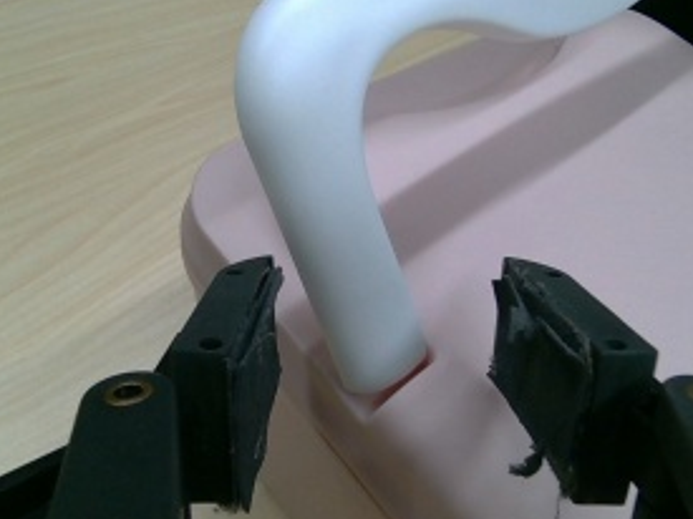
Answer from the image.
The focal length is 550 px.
Question: Is the lid at x=628, y=200 nearer to the point the photo was taken from than pixel x=258, y=454? Answer yes or no.
Answer: no

Question: Compute the depth of pixel x=643, y=500 in camera coordinates. Report lengths in mm.
Answer: 71 millimetres, roughly.

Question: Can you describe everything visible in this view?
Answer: Two black, worn gripper fingers reach in from the lower left and lower right. Between them is a smooth, curved white handle set into a pale pink object with rounded corners. It all sits over a light surface with a wood-grain look.

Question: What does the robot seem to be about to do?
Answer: Grasp the white handle

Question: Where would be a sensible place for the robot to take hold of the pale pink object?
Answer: By its white handle

